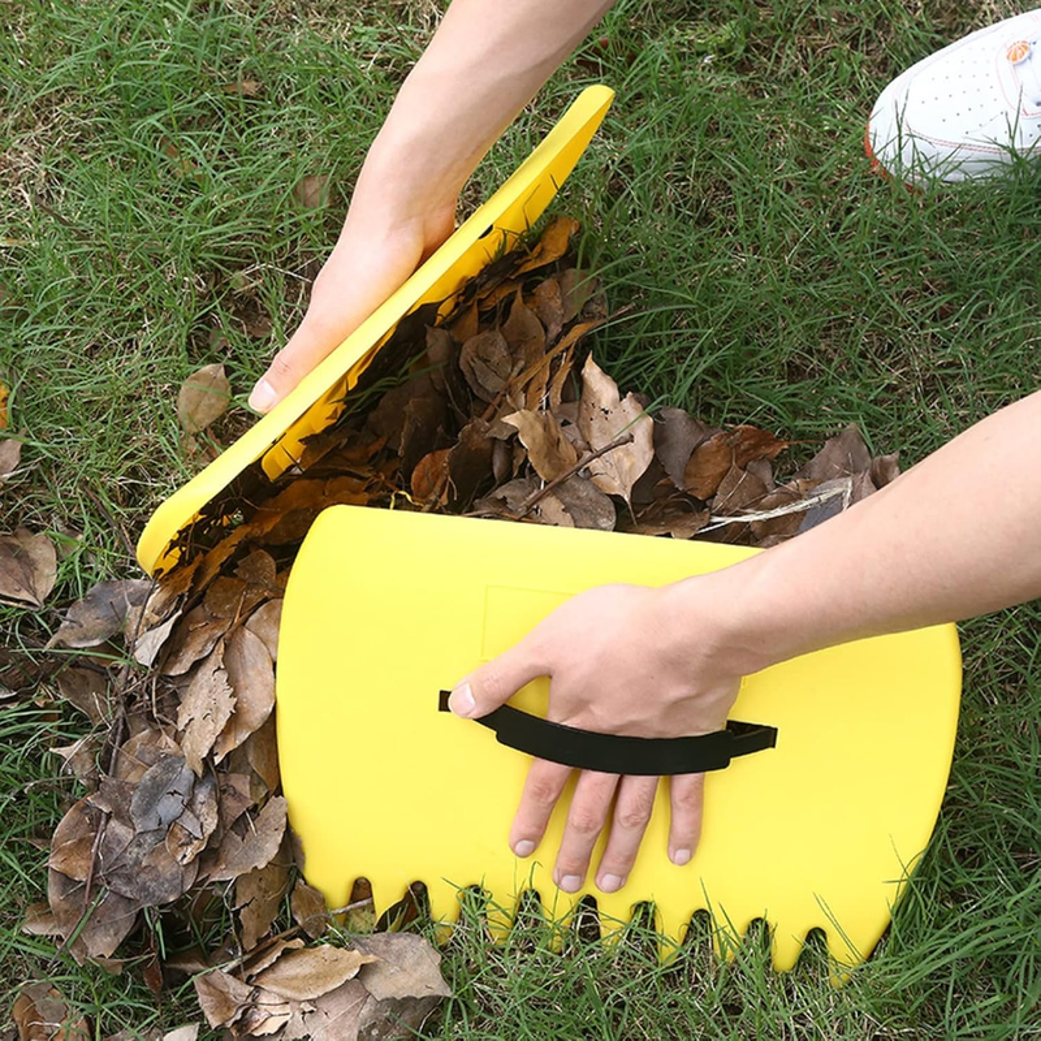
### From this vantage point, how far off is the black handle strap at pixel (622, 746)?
Somewhere near 80.6 centimetres.

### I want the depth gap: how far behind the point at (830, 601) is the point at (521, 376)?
The point at (521, 376) is 25.7 centimetres farther back.

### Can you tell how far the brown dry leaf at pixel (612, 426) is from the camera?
95.6 centimetres from the camera.

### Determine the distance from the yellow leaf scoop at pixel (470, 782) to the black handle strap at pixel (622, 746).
My estimate is 9.2 centimetres.

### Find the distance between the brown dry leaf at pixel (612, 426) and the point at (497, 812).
The distance is about 24.2 centimetres.

